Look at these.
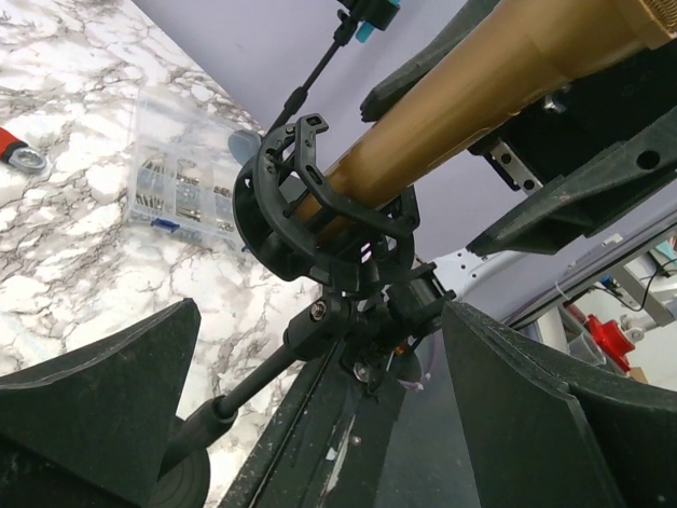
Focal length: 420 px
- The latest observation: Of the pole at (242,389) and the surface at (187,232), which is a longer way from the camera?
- the surface at (187,232)
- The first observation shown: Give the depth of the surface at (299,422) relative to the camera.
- 18.9 in
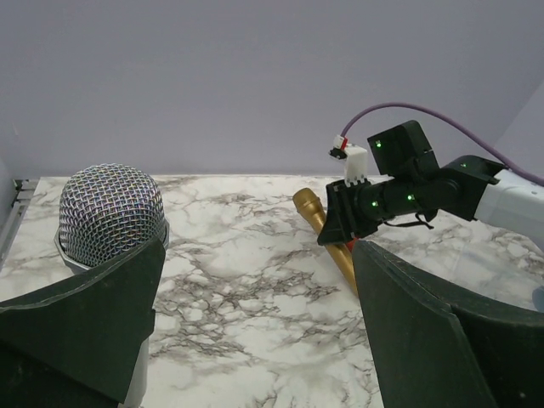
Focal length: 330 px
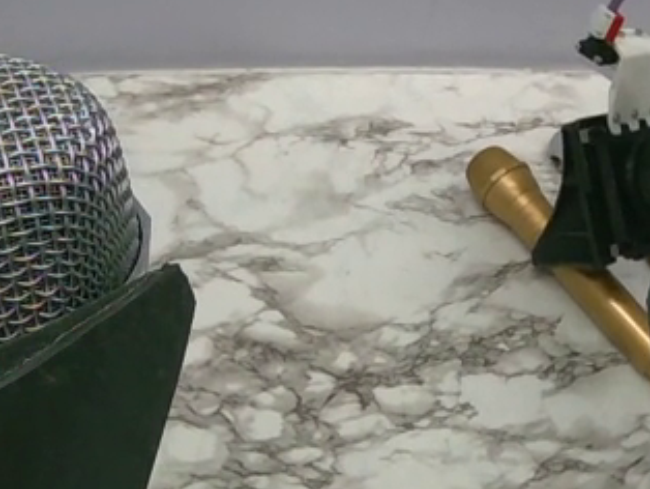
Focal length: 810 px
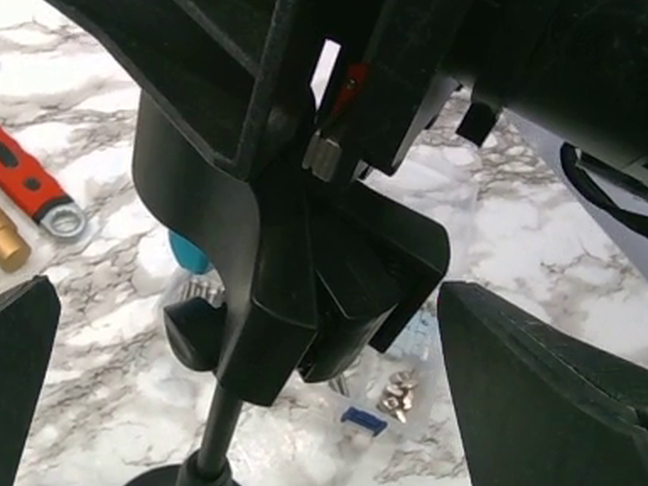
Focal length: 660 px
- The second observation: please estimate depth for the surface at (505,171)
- 15.4 in
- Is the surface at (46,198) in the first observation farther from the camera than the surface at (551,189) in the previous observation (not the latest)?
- no
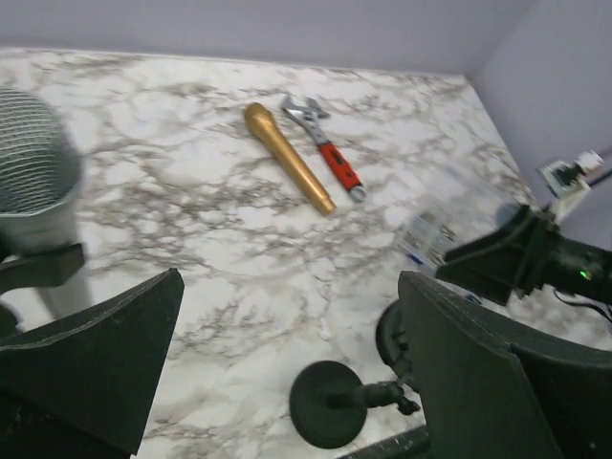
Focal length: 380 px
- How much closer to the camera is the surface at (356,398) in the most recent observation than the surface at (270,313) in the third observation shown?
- 6.7 in
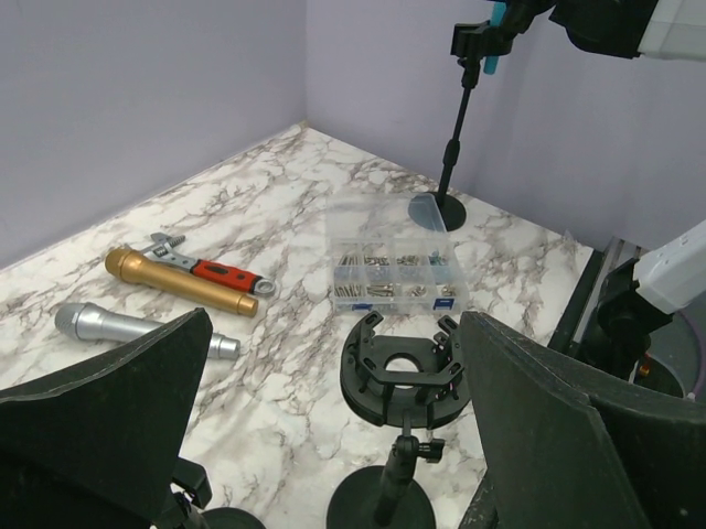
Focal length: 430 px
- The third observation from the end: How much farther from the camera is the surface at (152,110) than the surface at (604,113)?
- 2.7 in
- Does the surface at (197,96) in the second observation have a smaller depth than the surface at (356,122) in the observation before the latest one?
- yes
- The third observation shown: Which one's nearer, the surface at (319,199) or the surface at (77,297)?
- the surface at (77,297)
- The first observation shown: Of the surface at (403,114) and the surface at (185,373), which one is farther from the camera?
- the surface at (403,114)
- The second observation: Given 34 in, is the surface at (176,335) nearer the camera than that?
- yes
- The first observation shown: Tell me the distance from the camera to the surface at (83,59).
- 24.5 in
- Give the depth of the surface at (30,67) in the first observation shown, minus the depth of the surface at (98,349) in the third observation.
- 16.8 in
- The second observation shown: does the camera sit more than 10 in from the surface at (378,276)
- no
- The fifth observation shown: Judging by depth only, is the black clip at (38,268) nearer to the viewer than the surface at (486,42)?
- yes
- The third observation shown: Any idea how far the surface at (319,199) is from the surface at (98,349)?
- 21.1 in
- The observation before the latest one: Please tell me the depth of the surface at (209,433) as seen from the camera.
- 17.7 in
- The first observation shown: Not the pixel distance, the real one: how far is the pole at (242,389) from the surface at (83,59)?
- 24.1 in
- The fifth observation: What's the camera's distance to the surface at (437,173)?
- 30.6 in
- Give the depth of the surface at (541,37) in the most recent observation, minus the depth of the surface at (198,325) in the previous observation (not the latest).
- 8.0 in
